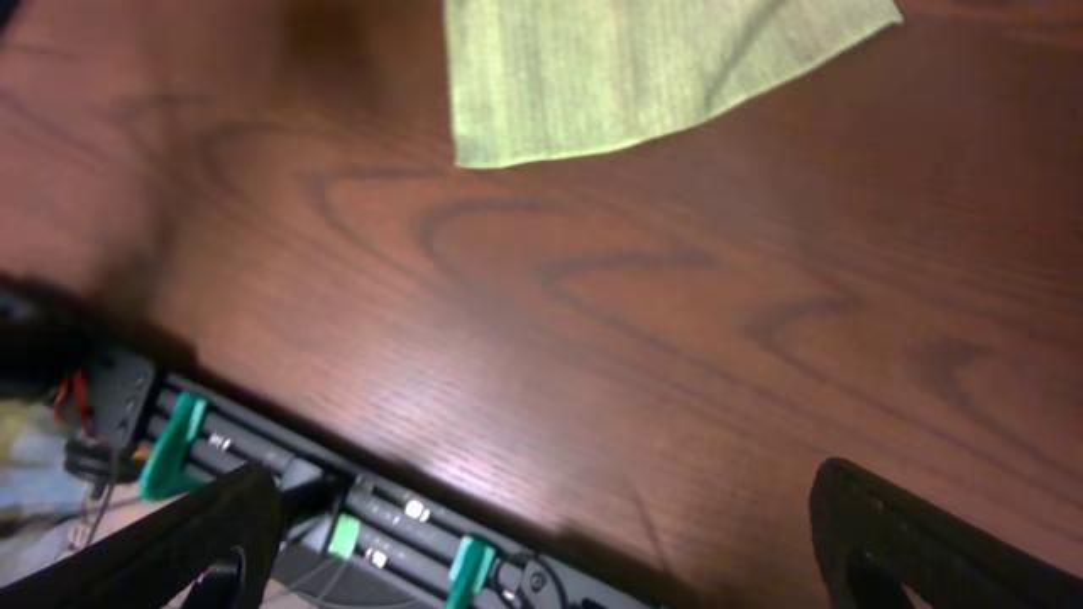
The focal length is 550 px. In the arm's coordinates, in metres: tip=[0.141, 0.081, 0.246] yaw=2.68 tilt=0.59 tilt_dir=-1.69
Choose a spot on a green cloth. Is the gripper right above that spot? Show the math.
Green cloth: at (588, 75)
Going straight down, the gripper lands at: (627, 407)
Error right in the image ≈ -0.023 m
Error up in the image ≈ 0.222 m
Image right, in the arm's axes = (cos(yaw), sin(yaw)) = (cos(2.68), sin(2.68)) = (-0.895, 0.445)
Image up, in the arm's axes = (-sin(yaw), cos(yaw)) = (-0.445, -0.895)
Move = error right × image right + error up × image up = -0.023 × (-0.895, 0.445) + 0.222 × (-0.445, -0.895) = (-0.078, -0.209) m
Target = tip + move = (0.141, 0.081) + (-0.078, -0.209) = (0.063, -0.128) m
Length of the move = √((-0.078)² + (-0.209)²) = 0.223 m
Lined up (within 0.02 m)? 0.223 ≥ 0.02, so no
